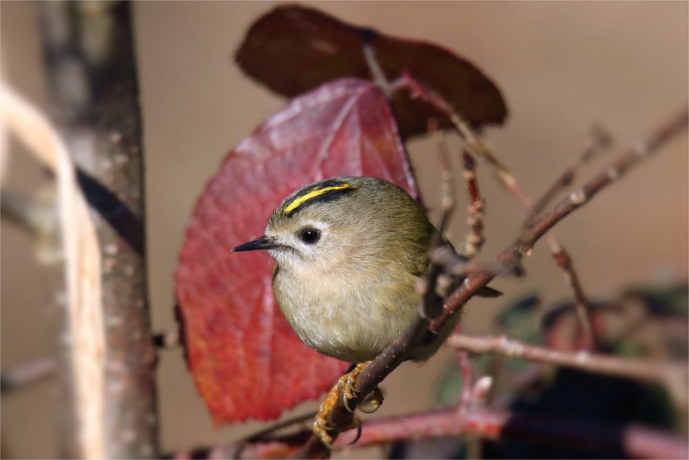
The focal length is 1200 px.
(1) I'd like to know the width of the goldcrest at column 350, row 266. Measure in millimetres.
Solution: Side to side, the width of the goldcrest at column 350, row 266 is about 40 millimetres.
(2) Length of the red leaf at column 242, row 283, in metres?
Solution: The real-world length of the red leaf at column 242, row 283 comes to approximately 0.077 metres.
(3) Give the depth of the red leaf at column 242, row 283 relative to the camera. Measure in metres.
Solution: From the viewpoint of this photo, the red leaf at column 242, row 283 is 0.267 metres away.
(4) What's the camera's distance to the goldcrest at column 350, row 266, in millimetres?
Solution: The z-distance from the camera to the goldcrest at column 350, row 266 is 282 millimetres.
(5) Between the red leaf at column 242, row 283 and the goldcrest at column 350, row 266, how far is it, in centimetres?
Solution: The straight-line distance between the goldcrest at column 350, row 266 and the red leaf at column 242, row 283 is 2.9 centimetres.
